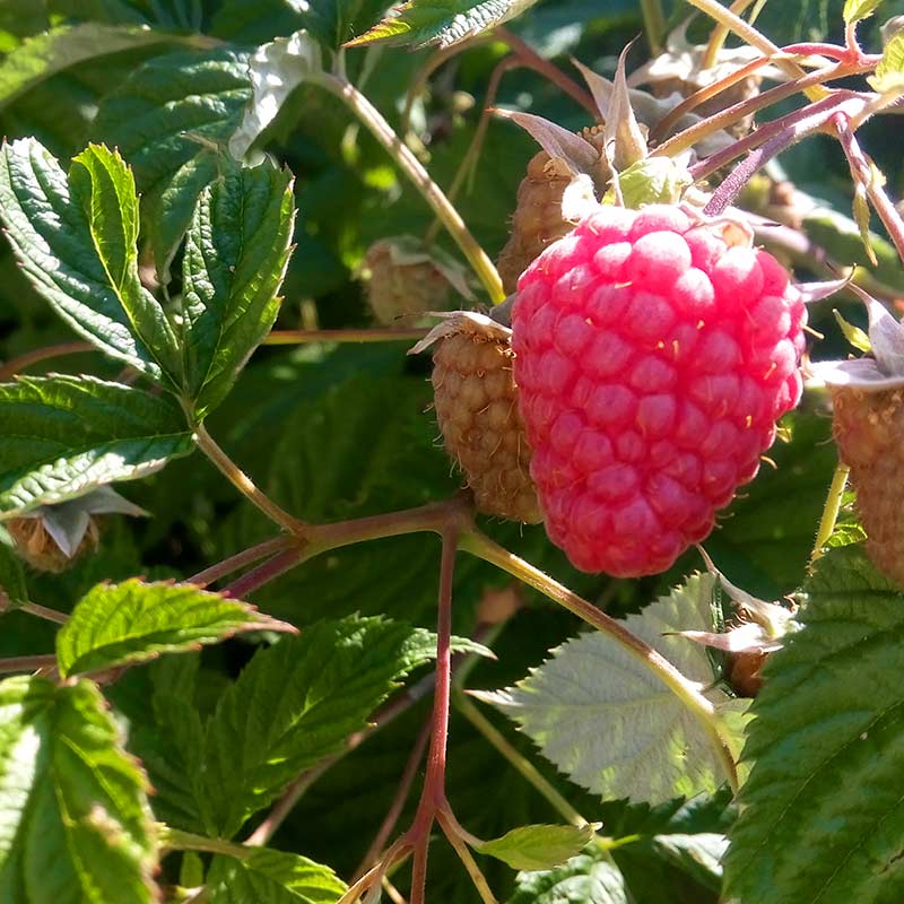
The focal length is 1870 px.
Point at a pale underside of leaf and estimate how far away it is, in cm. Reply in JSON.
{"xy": [625, 706], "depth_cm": 15.5}
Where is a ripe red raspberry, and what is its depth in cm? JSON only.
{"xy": [651, 382], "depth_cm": 12.4}
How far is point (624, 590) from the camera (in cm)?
18.3
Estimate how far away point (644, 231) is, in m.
0.126
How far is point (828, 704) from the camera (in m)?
0.135
